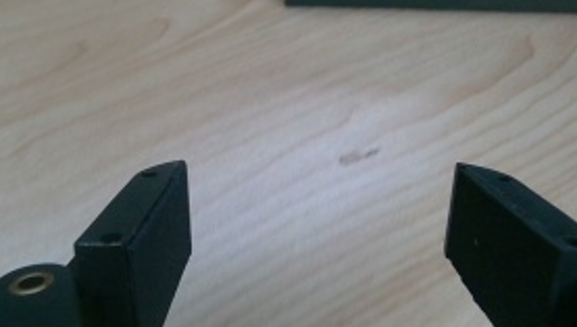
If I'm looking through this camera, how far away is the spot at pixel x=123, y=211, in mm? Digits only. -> 72
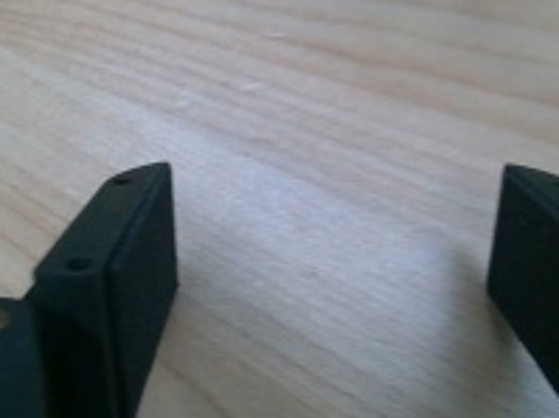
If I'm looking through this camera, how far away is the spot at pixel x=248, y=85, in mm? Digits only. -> 129
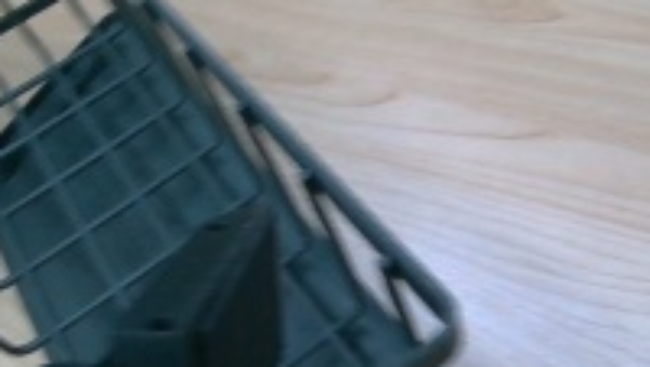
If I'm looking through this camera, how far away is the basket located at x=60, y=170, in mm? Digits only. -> 273
